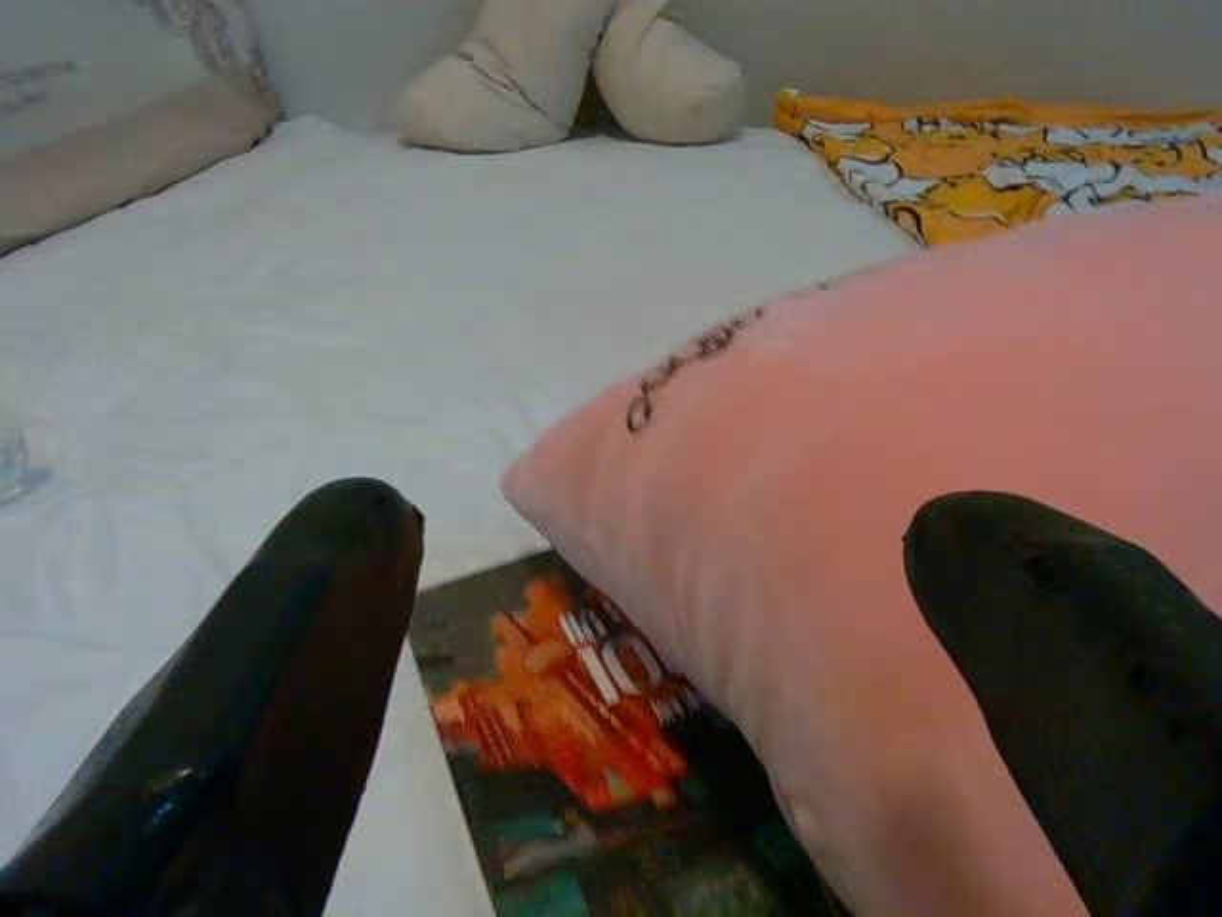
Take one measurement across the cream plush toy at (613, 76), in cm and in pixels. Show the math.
Physical span ≈ 42.0 cm
Opposite edges: (419, 76), (741, 76)
Span in the image = 741 - 419 = 322 px
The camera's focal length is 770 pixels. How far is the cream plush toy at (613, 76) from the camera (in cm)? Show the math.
Depth = focal length · physical span / span in the image = 770 · 42.0 / 322 = 100.4 cm
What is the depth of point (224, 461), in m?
0.41
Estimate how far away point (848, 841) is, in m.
0.15
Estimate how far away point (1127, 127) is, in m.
1.03
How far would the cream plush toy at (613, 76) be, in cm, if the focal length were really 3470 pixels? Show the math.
Depth = focal length · physical span / span in the image = 3470 · 42.0 / 322 = 452.6 cm
